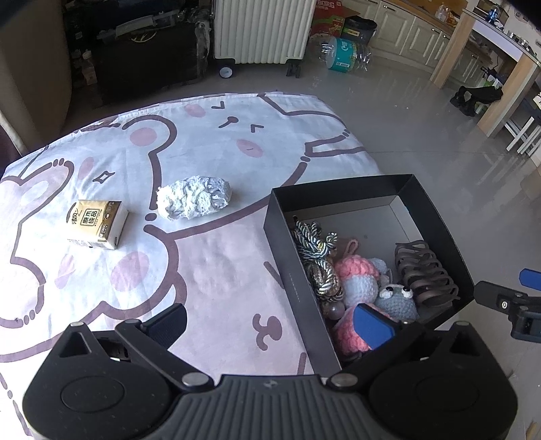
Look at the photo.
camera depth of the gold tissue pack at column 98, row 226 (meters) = 0.234
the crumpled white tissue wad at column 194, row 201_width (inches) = 1.7
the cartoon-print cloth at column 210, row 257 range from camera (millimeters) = 264
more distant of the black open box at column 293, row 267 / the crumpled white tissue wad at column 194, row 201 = crumpled white tissue wad
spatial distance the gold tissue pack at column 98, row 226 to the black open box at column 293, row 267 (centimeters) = 21.6
